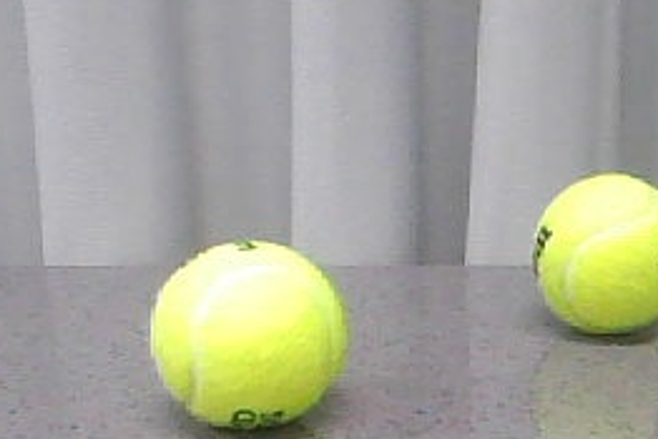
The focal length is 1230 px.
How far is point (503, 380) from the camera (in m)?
0.51
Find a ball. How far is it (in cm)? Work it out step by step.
Location: (249, 319)
Endpoints: (151, 336), (347, 336)
Size in pixels = 347 - 151 = 196 px
Real size ≈ 7.1 cm
Distance from the camera = focal length * real size / size in pixels = 1230 * 7.1 / 196 = 44.6 cm
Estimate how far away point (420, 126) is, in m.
0.67
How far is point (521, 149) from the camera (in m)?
0.66
